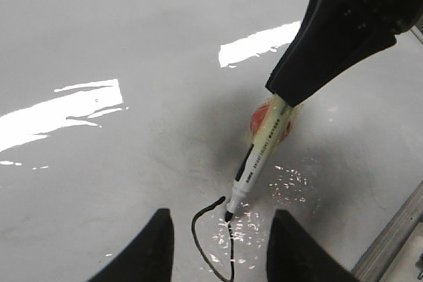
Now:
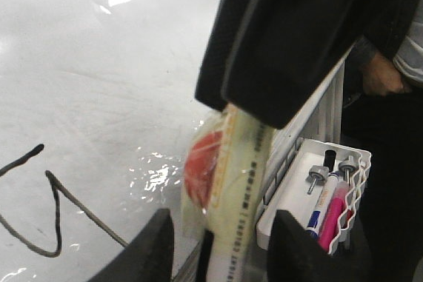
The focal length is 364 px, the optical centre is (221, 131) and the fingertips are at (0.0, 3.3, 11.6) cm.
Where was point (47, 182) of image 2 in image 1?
[226, 225]
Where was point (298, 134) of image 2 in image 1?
[419, 218]
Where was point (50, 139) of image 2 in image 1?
[228, 193]
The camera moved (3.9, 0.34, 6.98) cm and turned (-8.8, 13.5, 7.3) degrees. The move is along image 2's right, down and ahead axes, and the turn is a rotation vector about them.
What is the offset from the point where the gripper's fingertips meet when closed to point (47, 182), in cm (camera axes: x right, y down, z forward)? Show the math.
Match in image 1: (226, 225)
Lens distortion: small
With the camera's turn undone = (226, 225) rotated by (8.8, -13.5, -7.3) degrees = (148, 173)
Disparity in x = 148 - 47 = 101 px
Pixels from centre = 148 - 221 = -73 px
Depth = (focal length * move right - pixels from centre * move ahead) / disparity = (364 * 3.9 - (-73) * 6.98) / 101 = (1419.6 - (-509.54)) / 101 = 1929.14 / 101 = 19.1 cm
Right of the camera = (x - centre x) * depth / focal length = (47 - 221) * 19.1 / 364 = -9.1 cm
Down from the camera = (y - centre y) * depth / focal length = (182 - 131) * 19.1 / 364 = 2.7 cm
From the fingertips = (right, down, depth) - fingertips = (-9.1, 2.7, 19.1) - (0.0, 3.3, 11.6) = (-9.1, -0.6, 7.5) cm
If I closed now, would that point be between the fingertips? no
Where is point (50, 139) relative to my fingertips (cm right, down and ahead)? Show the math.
Match in image 1: (228, 193)
Lens distortion: small
With the camera's turn undone = (228, 193) rotated by (8.8, -13.5, -7.3) degrees = (146, 141)
Disparity in x = 146 - 50 = 96 px
Pixels from centre = 146 - 221 = -75 px
Depth = (focal length * move right - pixels from centre * move ahead) / disparity = (364 * 3.9 - (-75) * 6.98) / 96 = (1419.6 - (-523.5)) / 96 = 1943.1 / 96 = 20.2 cm
Right of the camera = (x - centre x) * depth / focal length = (50 - 221) * 20.2 / 364 = -9.5 cm
Down from the camera = (y - centre y) * depth / focal length = (139 - 131) * 20.2 / 364 = 0.4 cm
From the fingertips = (right, down, depth) - fingertips = (-9.5, 0.4, 20.2) - (0.0, 3.3, 11.6) = (-9.5, -2.9, 8.6) cm
If I closed now, would that point be between the fingertips? no
